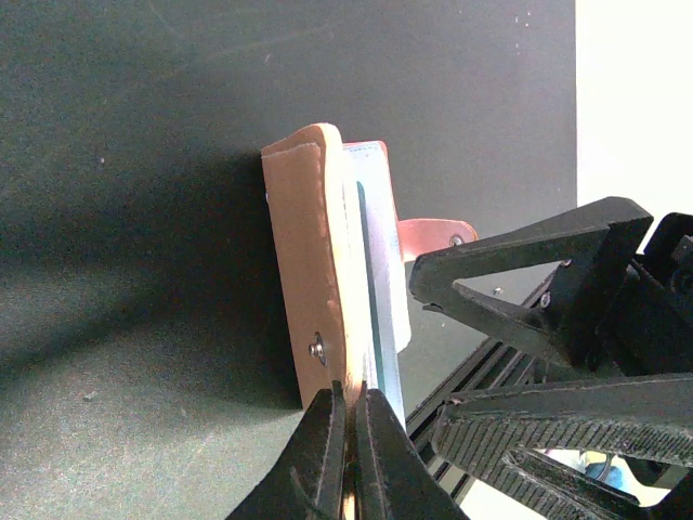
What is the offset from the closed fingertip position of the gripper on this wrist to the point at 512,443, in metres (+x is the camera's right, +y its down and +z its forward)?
(0.034, 0.004, -0.008)

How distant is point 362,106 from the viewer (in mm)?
192

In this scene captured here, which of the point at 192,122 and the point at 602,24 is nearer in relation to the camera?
the point at 192,122

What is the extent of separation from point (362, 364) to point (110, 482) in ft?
0.26

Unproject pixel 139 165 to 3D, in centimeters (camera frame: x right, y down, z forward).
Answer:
(-5.7, -2.7, 11.5)

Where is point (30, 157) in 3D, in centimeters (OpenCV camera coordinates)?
(-7.2, -2.4, 9.6)

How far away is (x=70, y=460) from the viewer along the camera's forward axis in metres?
0.10

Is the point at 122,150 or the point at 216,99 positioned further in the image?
the point at 216,99

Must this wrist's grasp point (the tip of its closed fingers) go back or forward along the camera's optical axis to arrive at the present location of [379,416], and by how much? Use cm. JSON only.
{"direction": "back", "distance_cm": 1.8}

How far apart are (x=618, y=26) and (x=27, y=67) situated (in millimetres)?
711

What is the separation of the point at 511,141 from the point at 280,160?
0.961ft

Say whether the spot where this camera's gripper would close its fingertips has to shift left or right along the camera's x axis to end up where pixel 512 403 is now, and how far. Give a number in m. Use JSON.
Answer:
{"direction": "right", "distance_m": 0.033}

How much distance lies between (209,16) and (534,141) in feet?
1.18

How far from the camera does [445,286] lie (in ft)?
0.48

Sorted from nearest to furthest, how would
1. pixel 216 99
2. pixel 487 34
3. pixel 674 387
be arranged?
pixel 674 387, pixel 216 99, pixel 487 34

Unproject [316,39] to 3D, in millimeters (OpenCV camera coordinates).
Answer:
(-12, -89, 168)

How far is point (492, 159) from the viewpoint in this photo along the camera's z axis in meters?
0.32

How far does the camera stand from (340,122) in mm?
181

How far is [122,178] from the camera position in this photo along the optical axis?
11.2 centimetres

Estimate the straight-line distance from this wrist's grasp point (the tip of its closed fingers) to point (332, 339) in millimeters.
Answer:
16

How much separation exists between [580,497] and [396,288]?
0.379 feet

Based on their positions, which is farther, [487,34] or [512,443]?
[487,34]

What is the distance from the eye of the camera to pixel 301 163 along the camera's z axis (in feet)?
0.34

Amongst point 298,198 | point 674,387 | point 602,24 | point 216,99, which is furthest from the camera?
point 602,24

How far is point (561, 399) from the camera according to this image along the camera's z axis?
0.09 metres

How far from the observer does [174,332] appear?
0.411 feet
